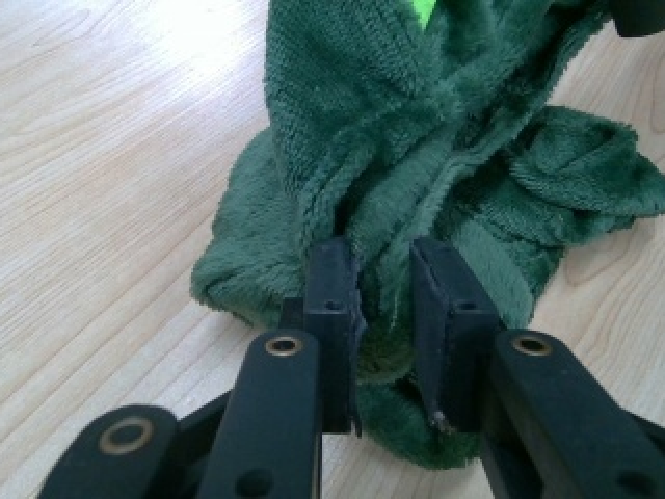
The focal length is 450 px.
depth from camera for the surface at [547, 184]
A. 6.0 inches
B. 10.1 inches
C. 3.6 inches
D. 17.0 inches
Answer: A
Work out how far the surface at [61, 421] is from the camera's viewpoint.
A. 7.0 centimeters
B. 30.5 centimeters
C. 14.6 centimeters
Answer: C
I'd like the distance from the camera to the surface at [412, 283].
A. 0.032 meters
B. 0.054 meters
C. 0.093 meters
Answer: C
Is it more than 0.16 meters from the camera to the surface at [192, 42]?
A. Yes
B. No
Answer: A
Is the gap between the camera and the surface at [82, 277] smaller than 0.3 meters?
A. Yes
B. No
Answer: A
